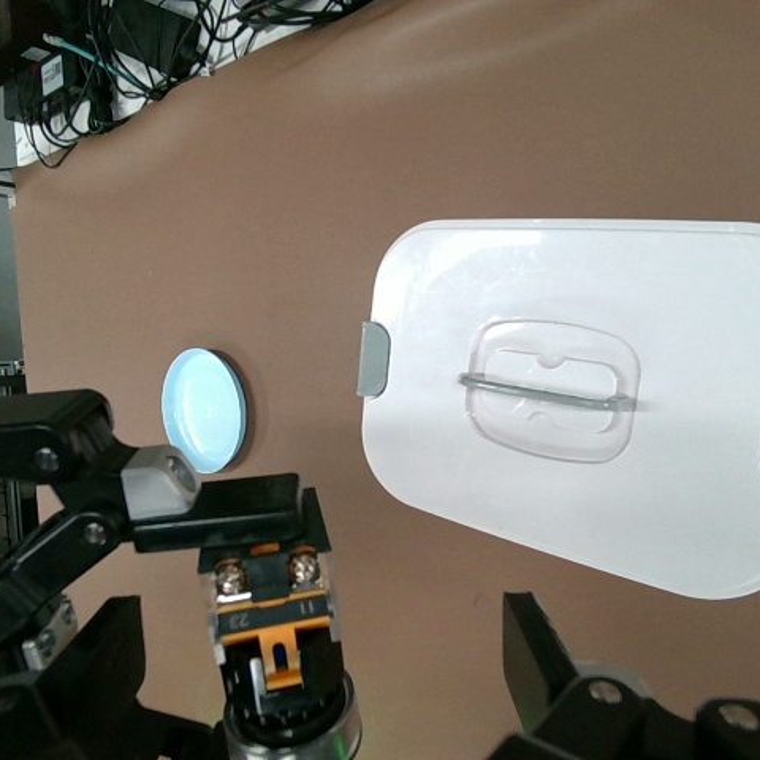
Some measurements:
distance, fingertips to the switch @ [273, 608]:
1.6 in
